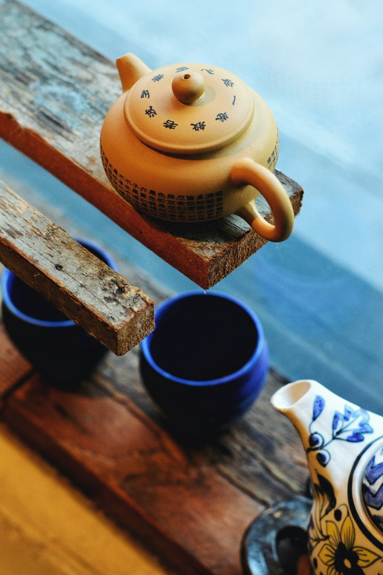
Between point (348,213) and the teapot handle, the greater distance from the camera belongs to point (348,213).
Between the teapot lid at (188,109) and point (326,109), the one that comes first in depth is the teapot lid at (188,109).
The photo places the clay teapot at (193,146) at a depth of 409 mm.
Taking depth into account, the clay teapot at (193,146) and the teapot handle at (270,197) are 48 mm apart.
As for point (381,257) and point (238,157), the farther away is point (381,257).
